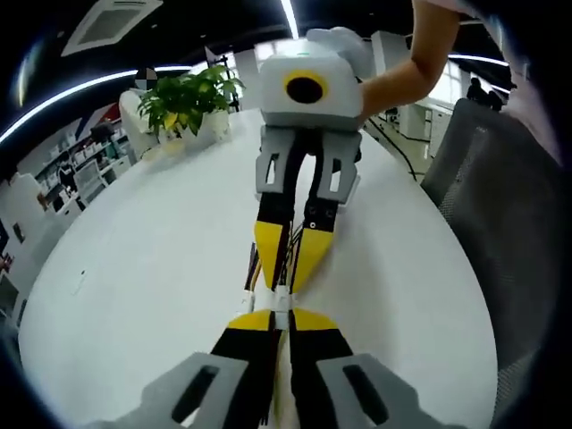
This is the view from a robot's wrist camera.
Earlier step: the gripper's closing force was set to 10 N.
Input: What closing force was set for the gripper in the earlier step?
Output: 10 N
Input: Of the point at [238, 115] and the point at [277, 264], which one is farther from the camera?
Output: The point at [238, 115]
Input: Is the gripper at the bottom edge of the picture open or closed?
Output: It is closed or nearly closed, with its yellow fingertips close together around a small white piece.
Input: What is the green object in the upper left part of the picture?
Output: It is a leafy potted plant.
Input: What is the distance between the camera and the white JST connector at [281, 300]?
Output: Around 12.3 centimeters
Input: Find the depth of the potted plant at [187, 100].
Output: Around 44.9 centimeters
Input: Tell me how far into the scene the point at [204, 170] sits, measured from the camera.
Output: Around 41.2 centimeters
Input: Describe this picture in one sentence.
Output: Two grippers with yellow-tipped fingers meet over a white table, with thin wires and a small white piece between them, in a room with shelves and a leafy plant in the background.
